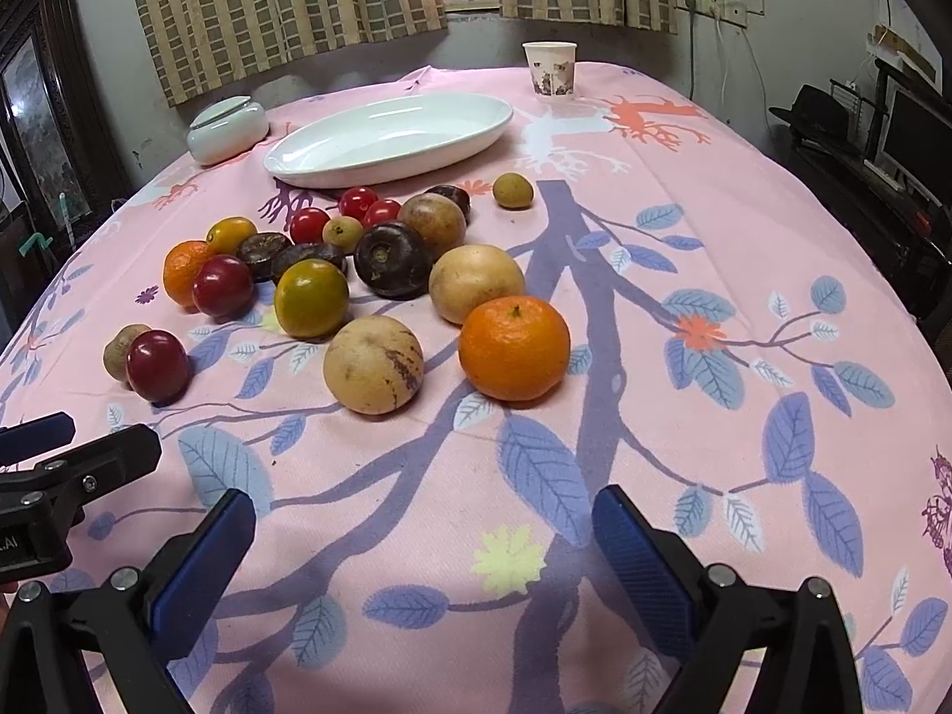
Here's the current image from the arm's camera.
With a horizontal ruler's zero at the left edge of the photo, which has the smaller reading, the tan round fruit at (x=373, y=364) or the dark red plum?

the dark red plum

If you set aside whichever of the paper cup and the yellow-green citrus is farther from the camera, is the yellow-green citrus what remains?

yes

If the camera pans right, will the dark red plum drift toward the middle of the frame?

no

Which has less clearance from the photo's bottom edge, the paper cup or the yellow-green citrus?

the yellow-green citrus

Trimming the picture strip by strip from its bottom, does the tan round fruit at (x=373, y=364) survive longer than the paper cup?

no

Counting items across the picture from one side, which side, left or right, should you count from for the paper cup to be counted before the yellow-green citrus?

right

